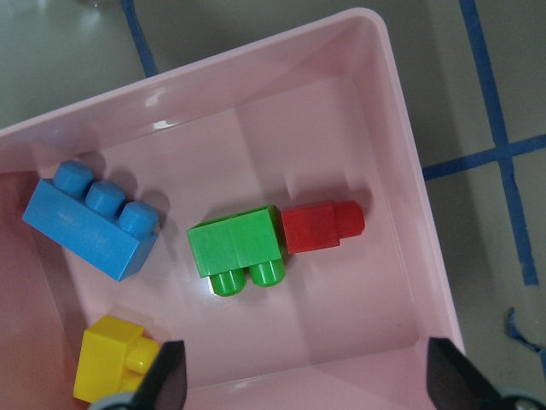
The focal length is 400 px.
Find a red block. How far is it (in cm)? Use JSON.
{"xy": [313, 226], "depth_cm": 28.0}
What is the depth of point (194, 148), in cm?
32.1
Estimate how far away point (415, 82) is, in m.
0.294
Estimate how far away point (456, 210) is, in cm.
30.1
